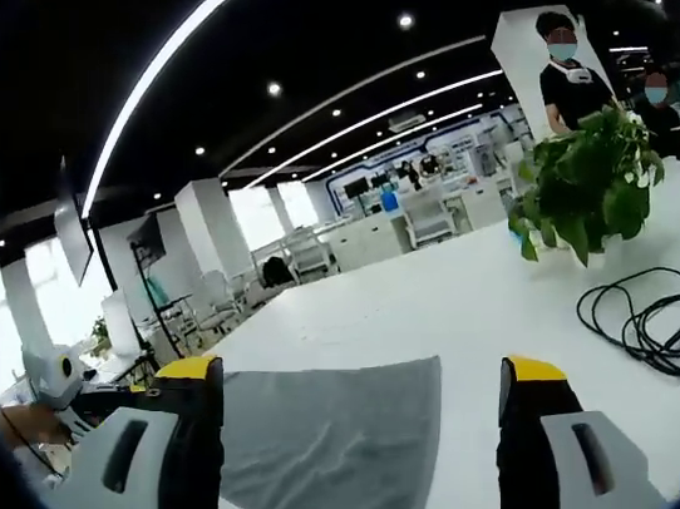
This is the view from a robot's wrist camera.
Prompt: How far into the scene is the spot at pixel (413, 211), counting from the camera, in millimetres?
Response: 2814mm

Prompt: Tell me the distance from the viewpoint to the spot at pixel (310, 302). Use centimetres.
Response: 104.3cm

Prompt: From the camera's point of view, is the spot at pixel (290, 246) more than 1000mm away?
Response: yes

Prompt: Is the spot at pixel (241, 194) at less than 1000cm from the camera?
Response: yes

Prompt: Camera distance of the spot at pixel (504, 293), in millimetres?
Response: 492mm

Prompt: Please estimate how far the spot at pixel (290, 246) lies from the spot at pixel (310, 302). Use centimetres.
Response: 233.4cm

